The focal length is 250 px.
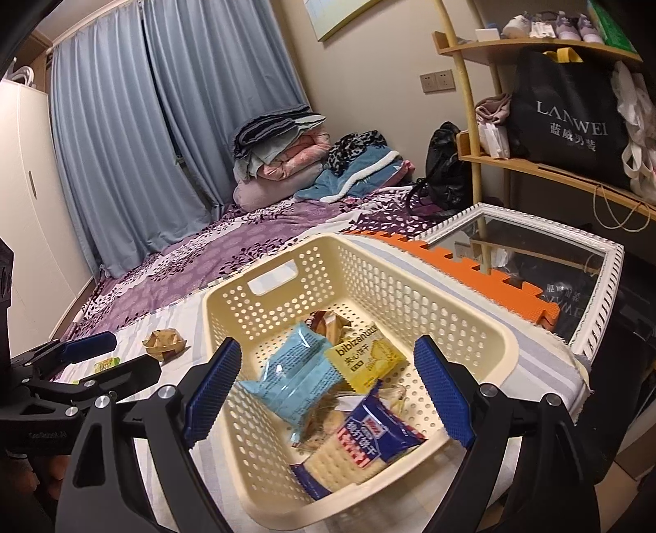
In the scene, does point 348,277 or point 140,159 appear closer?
point 348,277

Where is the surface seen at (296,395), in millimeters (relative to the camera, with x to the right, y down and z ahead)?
(-26, 106, 189)

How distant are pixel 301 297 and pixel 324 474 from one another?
244 mm

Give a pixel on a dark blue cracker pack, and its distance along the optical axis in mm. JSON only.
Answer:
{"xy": [361, 448], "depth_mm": 134}

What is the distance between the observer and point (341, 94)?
1304 mm

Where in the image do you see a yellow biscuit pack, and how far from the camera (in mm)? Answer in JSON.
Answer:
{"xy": [366, 361], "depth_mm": 221}

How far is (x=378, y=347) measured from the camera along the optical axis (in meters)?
0.237

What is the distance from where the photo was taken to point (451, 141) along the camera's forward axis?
70.2 centimetres

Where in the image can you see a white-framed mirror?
(600, 296)

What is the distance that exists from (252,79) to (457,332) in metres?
1.937

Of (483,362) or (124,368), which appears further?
(483,362)

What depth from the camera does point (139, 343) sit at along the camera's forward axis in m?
0.454

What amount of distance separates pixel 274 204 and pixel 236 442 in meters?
1.412

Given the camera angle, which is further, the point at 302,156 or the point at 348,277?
the point at 302,156

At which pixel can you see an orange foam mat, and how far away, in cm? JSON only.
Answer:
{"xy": [473, 267], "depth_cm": 35.4}

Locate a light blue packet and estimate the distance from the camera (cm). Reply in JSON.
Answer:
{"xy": [296, 378], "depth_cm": 20.1}

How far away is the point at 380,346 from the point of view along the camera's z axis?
0.239 m

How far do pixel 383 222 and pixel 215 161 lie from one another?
1.246 meters

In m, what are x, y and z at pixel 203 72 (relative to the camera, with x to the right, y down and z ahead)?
(-0.852, -1.331, 1.191)

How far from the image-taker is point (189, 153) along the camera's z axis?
1.291m

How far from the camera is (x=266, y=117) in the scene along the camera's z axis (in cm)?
118.8

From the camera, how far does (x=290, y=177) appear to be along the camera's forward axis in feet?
4.525
